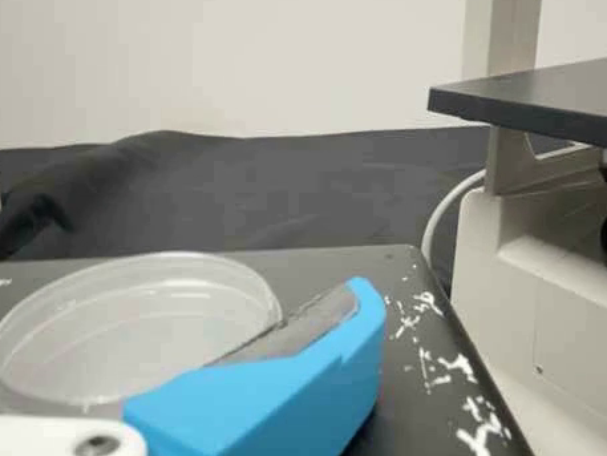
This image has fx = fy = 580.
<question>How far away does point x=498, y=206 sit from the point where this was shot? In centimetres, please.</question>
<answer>35.2 cm</answer>
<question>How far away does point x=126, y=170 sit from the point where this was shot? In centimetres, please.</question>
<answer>74.7 cm</answer>
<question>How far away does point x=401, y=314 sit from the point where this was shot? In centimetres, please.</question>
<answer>22.9 cm</answer>
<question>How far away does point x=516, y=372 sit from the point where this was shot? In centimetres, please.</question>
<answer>35.1 cm</answer>
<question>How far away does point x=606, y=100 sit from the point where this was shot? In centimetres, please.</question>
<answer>25.2 cm</answer>
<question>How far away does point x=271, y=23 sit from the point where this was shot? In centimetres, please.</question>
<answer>85.4 cm</answer>
